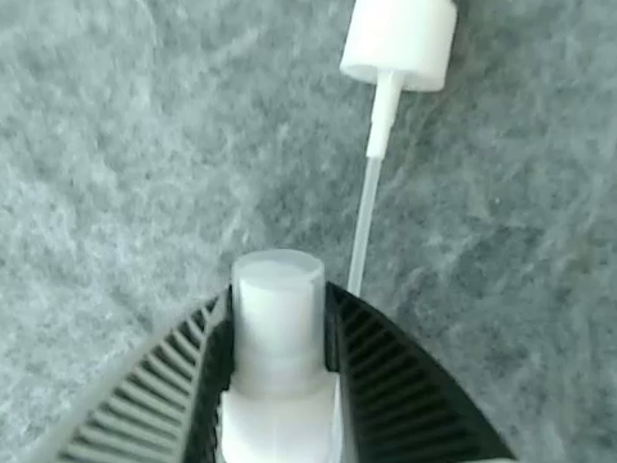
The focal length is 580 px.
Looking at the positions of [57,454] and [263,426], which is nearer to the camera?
[57,454]

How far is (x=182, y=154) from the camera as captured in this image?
0.137m

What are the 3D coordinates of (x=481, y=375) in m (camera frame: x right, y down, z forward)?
(0.041, 0.034, 0.137)

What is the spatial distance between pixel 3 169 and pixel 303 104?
7.4 cm

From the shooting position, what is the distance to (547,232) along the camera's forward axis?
0.132 m

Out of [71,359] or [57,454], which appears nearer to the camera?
[57,454]

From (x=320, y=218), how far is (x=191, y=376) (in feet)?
0.167

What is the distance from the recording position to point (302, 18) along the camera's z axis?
0.132 m

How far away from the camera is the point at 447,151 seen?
13.2 centimetres

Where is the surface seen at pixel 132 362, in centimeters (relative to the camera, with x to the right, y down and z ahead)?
(-3.1, 2.3, 10.3)

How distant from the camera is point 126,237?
0.459 ft

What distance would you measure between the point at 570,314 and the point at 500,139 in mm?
44

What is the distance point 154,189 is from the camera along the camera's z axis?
138 mm

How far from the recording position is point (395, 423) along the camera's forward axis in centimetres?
9.0

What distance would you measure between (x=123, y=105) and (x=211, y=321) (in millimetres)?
58

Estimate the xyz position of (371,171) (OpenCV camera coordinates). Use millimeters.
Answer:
(14, -13, 125)

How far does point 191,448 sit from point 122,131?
0.080m

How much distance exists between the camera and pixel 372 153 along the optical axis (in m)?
0.123

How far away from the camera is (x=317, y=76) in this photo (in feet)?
0.437

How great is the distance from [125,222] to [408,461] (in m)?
0.089
